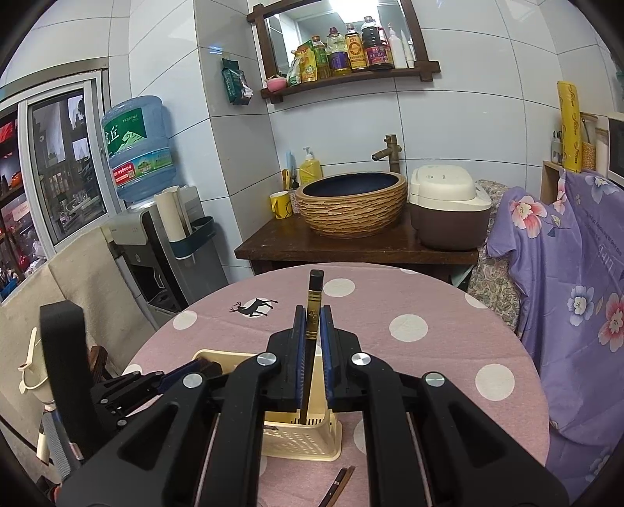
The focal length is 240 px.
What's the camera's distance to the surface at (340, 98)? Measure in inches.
33.9 in
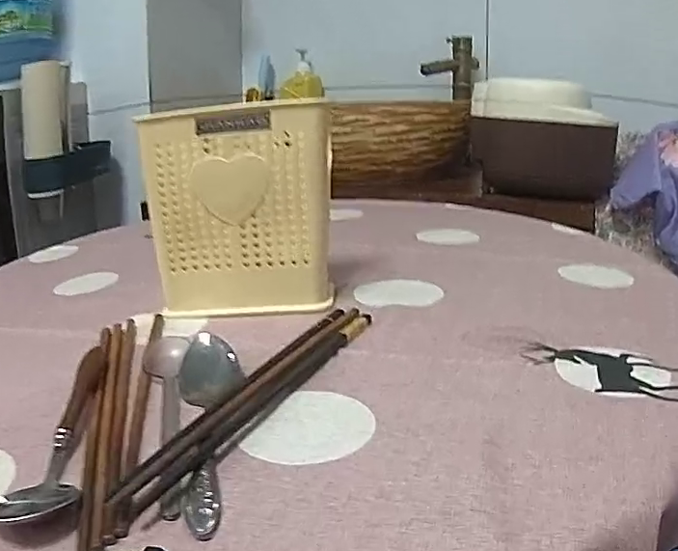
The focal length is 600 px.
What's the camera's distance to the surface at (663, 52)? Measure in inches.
44.7 in
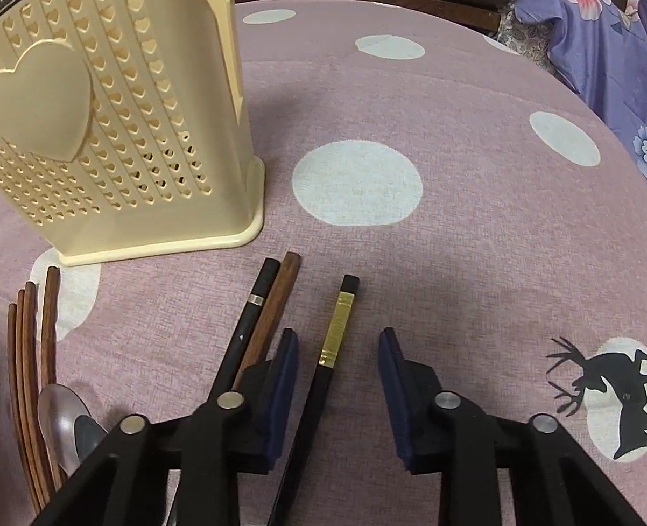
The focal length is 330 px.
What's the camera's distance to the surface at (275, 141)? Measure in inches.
8.2 in
